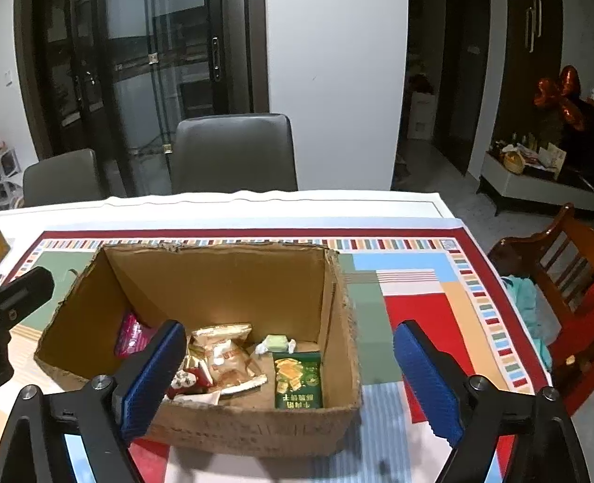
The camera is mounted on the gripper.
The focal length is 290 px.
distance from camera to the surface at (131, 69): 111.9 centimetres
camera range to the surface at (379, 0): 84.0 centimetres
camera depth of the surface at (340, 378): 18.7 centimetres
